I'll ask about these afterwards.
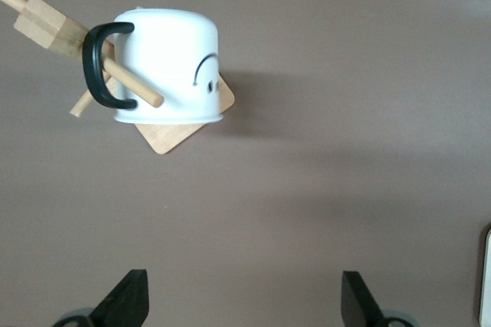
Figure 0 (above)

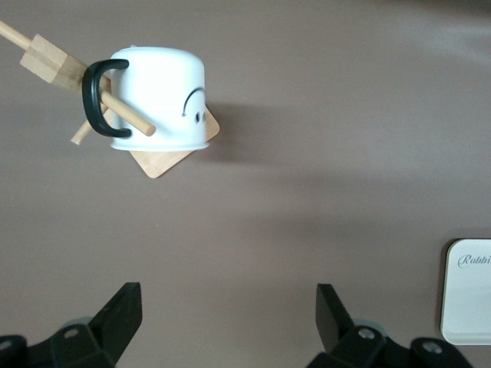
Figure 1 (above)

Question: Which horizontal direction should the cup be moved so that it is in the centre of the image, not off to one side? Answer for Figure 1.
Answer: right

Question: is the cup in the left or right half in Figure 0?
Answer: left

